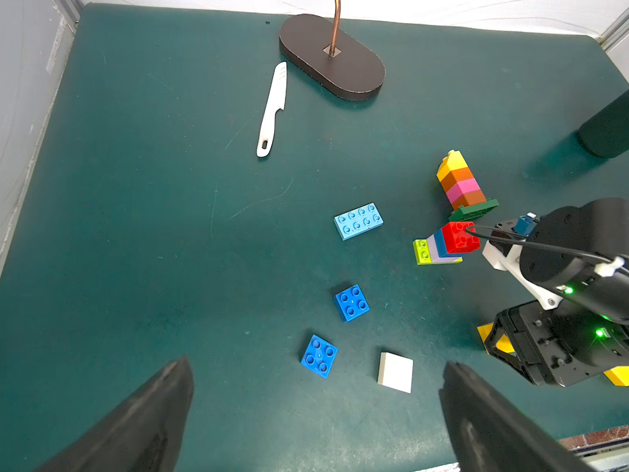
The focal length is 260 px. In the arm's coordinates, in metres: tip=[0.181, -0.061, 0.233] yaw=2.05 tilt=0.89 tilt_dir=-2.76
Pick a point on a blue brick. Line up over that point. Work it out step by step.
Blue brick: pixel (320, 354)
Spot straight below the gripper: (293, 361)
Offset right in the picture ≈ 0.028 m
Offset up in the picture ≈ 0.007 m
Picture right, in the arm's axes = (cos(yaw), sin(yaw)) = (cos(2.05), sin(2.05)) = (-0.461, 0.887)
Picture up, in the arm's axes = (-sin(yaw), cos(yaw)) = (-0.887, -0.461)
Move = offset right × picture right + offset up × picture up = 0.028 × (-0.461, 0.887) + 0.007 × (-0.887, -0.461) = (-0.019, 0.022) m
Goal = tip + move = (0.181, -0.061) + (-0.019, 0.022) = (0.162, -0.039) m
Length of the move = √((-0.019)² + 0.022²) = 0.029 m
Lined up before the move (within 0.02 m)? 0.029 ≥ 0.02, so no
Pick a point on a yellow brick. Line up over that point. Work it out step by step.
Yellow brick: pixel (453, 163)
Spot straight below the gripper: (293, 361)
Offset right in the picture ≈ 0.228 m
Offset up in the picture ≈ 0.251 m
Picture right, in the arm's axes = (cos(yaw), sin(yaw)) = (cos(2.05), sin(2.05)) = (-0.461, 0.887)
Picture up, in the arm's axes = (-sin(yaw), cos(yaw)) = (-0.887, -0.461)
Move = offset right × picture right + offset up × picture up = 0.228 × (-0.461, 0.887) + 0.251 × (-0.887, -0.461) = (-0.328, 0.087) m
Goal = tip + move = (0.181, -0.061) + (-0.328, 0.087) = (-0.147, 0.026) m
Length of the move = √((-0.328)² + 0.087²) = 0.339 m
Lined up before the move (within 0.02 m)? 0.339 ≥ 0.02, so no
